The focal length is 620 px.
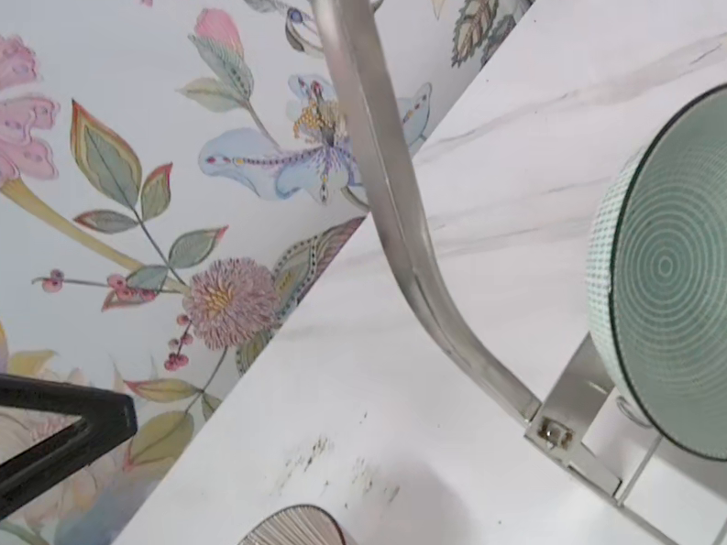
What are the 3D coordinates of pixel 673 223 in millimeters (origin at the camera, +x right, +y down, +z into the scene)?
(103, -16, 190)

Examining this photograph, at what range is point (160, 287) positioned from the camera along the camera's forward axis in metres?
0.634

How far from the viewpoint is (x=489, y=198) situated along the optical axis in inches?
18.82

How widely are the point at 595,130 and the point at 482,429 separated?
8.81 inches

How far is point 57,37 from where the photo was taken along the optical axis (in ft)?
1.858

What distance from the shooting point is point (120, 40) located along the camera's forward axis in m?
0.581

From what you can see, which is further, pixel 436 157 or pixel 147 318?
pixel 147 318

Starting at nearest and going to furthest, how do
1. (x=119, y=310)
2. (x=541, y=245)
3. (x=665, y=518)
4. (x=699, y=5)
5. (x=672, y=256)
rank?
(x=672, y=256)
(x=665, y=518)
(x=541, y=245)
(x=699, y=5)
(x=119, y=310)

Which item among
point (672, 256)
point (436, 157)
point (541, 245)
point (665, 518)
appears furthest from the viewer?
point (436, 157)

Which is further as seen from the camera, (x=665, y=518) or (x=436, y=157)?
(x=436, y=157)

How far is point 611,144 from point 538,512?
9.69 inches

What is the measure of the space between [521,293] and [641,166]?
0.226 meters

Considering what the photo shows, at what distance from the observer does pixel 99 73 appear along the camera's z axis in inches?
22.87

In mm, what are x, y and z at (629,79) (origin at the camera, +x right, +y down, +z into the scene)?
(197, -134, 435)

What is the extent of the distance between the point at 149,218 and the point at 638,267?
50.8cm

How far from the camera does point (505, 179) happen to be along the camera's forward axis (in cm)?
47.8

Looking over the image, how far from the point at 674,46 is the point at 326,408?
0.355 meters

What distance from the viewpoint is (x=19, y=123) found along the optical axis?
1.868 ft

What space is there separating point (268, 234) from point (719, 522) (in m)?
0.517

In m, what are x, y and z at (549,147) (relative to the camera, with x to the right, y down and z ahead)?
(0.144, -0.090, 0.458)

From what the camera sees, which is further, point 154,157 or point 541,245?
point 154,157

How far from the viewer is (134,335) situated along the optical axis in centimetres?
63.5

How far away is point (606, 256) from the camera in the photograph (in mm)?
164
